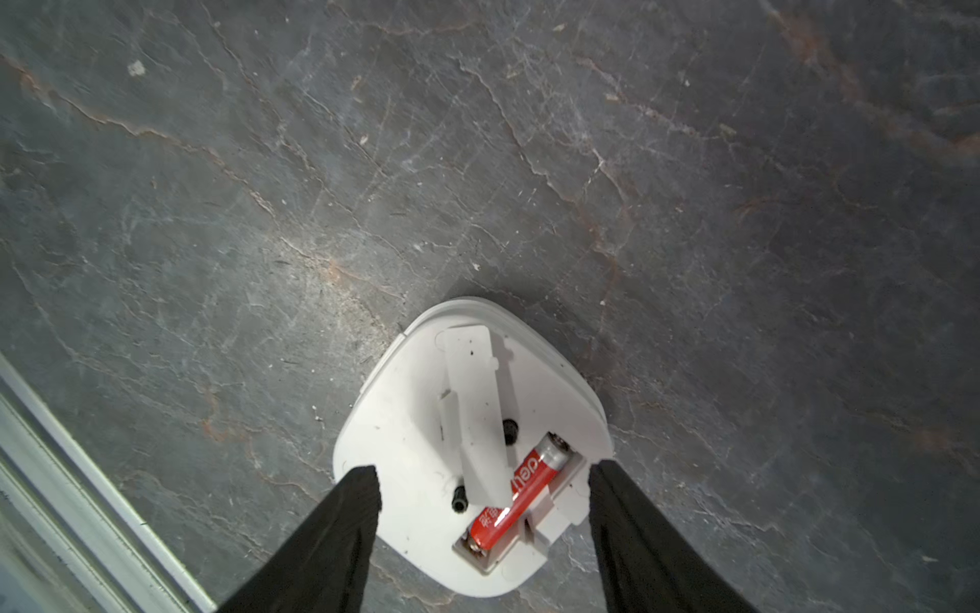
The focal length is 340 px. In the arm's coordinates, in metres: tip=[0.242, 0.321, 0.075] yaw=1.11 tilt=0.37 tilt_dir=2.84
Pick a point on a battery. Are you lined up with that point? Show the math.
Battery: pixel (549, 456)
Spot straight below the gripper: (488, 451)
Error right in the picture ≈ 0.022 m
Error up in the picture ≈ -0.006 m
Picture right, in the arm's axes = (cos(yaw), sin(yaw)) = (cos(1.11), sin(1.11)) = (0.445, 0.896)
Picture up, in the arm's axes = (-sin(yaw), cos(yaw)) = (-0.896, 0.445)
Move = error right × picture right + error up × picture up = 0.022 × (0.445, 0.896) + (-0.006) × (-0.896, 0.445) = (0.015, 0.017) m
New position = tip + move = (0.242, 0.321) + (0.015, 0.017) = (0.257, 0.338) m
Length of the move = √(0.015² + 0.017²) = 0.023 m
Lined up (within 0.02 m)? 0.023 ≥ 0.02, so no
